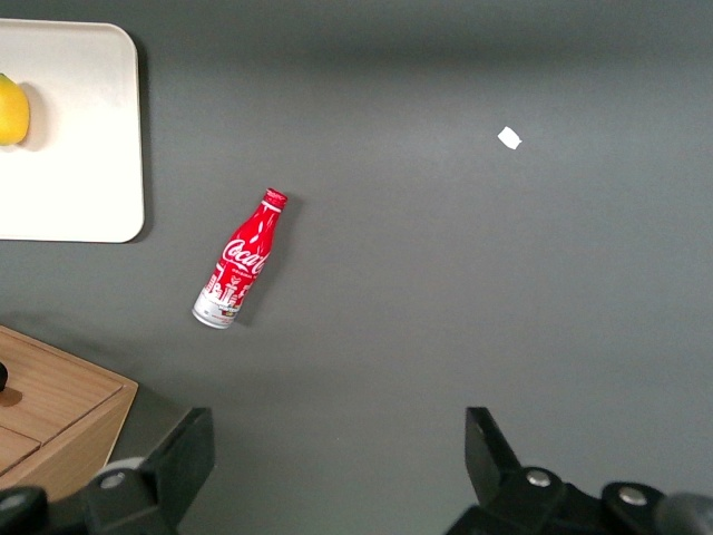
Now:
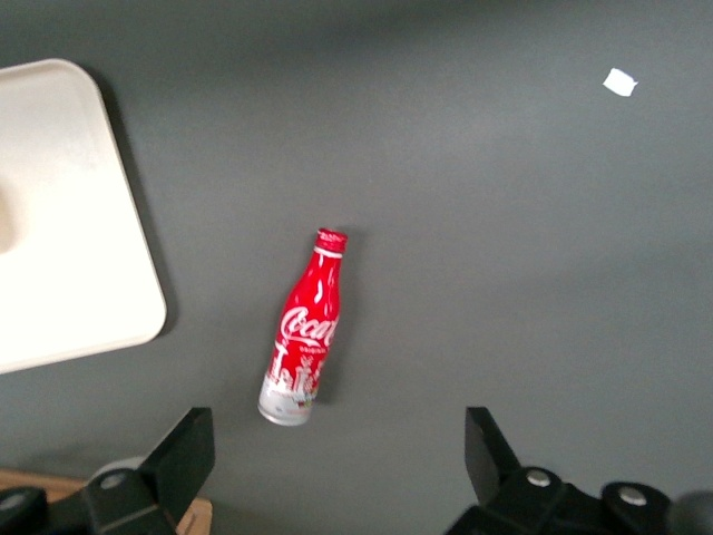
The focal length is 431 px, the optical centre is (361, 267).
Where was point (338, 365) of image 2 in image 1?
[261, 297]
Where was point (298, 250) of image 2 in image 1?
[251, 200]
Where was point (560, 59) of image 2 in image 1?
[470, 111]
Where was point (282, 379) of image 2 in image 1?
[214, 290]
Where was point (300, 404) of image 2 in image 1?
[223, 311]
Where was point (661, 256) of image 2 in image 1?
[519, 273]
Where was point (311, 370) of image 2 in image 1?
[237, 288]
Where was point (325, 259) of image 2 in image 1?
[267, 210]
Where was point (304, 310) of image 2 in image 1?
[243, 242]
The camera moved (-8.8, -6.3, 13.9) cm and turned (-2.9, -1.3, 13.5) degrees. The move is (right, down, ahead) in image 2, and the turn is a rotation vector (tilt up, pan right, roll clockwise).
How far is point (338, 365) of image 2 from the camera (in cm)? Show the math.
In image 1: (261, 297)
Lens distortion: small
With the camera's turn undone = (261, 297) rotated by (2.9, 1.3, -13.5) degrees = (279, 296)
Parallax in y = 296 − 365 = -69 px
Pixels from centre = 296 − 267 = 29 px
Depth = (focal length × move down − pixels from centre × move ahead) / parallax = (431 × (-6.3) − 29 × 13.9) / (-69) = (-2715.3 − 403.1) / (-69) = -3118.4 / (-69) = 45.2 cm
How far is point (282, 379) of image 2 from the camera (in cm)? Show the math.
In image 1: (214, 290)
Lens distortion: small
With the camera's turn undone = (214, 290) rotated by (2.9, 1.3, -13.5) degrees = (232, 300)
Parallax in y = 300 − 379 = -79 px
Pixels from centre = 300 − 267 = 33 px
Depth = (focal length × move down − pixels from centre × move ahead) / parallax = (431 × (-6.3) − 33 × 13.9) / (-79) = (-2715.3 − 458.7) / (-79) = -3174 / (-79) = 40.2 cm
